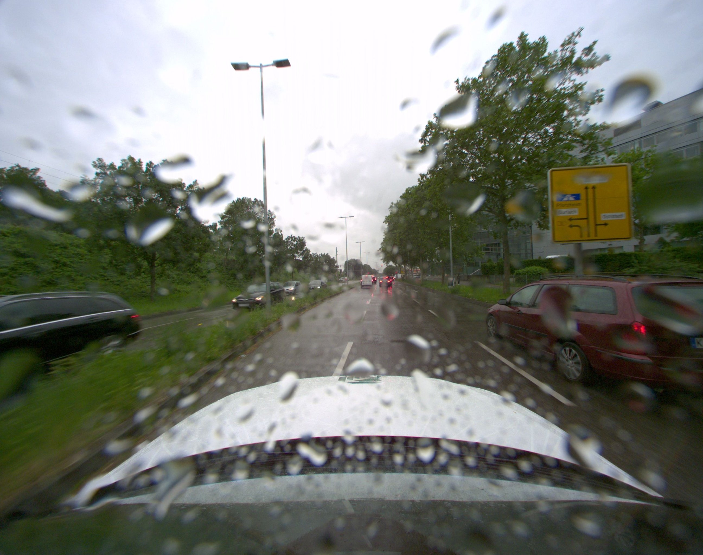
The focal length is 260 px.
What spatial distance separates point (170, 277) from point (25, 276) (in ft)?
35.2

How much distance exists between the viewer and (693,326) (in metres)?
2.49

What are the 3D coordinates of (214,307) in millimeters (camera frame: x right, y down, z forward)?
(-9996, 2180, 18539)

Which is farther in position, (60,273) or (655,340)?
(60,273)

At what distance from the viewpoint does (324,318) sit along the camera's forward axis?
33.6ft

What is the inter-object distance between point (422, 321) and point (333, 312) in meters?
4.13

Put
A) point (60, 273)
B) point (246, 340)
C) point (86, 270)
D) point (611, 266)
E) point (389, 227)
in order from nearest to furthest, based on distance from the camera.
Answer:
point (246, 340) → point (60, 273) → point (86, 270) → point (611, 266) → point (389, 227)

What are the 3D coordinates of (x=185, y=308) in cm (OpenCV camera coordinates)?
(-1054, 198, 1618)

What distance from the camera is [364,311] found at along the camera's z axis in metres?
11.9

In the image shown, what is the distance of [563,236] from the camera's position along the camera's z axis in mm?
9311

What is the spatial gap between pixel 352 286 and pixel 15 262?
3068cm

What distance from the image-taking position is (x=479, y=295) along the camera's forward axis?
53.0 ft

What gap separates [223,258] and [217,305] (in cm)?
3027

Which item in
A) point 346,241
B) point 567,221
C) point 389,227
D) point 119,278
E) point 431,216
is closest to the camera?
point 567,221

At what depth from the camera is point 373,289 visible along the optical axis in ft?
118

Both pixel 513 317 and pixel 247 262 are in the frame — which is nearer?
pixel 513 317

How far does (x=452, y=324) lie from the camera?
8.47 m

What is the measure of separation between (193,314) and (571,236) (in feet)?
65.5

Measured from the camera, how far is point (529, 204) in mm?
12033

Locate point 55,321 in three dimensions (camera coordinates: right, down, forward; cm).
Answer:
(-522, 77, 456)

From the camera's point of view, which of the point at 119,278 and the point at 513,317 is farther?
the point at 119,278

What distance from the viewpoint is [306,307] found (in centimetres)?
1311

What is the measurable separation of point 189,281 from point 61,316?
2724cm
